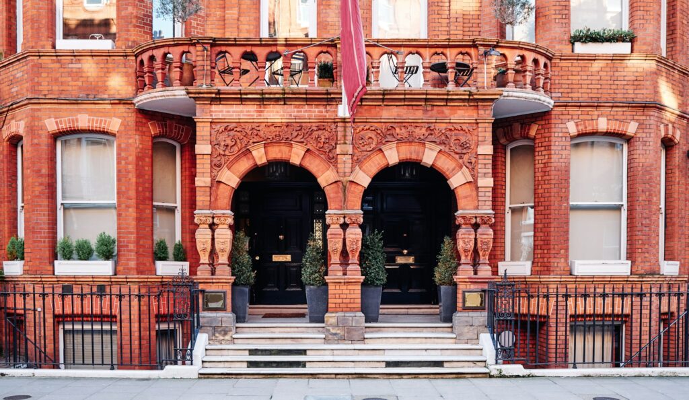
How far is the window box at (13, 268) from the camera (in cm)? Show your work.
Endpoints: (2, 268), (23, 268)
Real span ~ 36.5 cm
Span in pixels = 23 - 2 = 21 px
Focal length ~ 630 px
Distance from the camera = focal length * real span / span in pixels = 630 * 36.5 / 21 = 1095.0 cm
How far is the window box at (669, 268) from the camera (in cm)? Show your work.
Endpoints: (660, 267), (679, 267)
Real span ~ 34.5 cm
Span in pixels = 679 - 660 = 19 px
Distance from the camera = focal length * real span / span in pixels = 630 * 34.5 / 19 = 1143.9 cm
